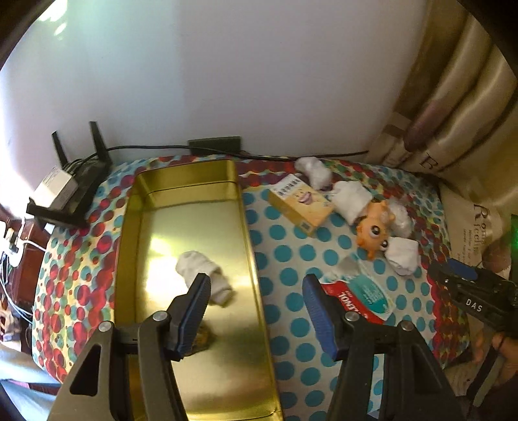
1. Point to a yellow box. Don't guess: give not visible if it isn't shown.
(x=299, y=204)
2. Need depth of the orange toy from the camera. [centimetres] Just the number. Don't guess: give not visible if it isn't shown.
24.1
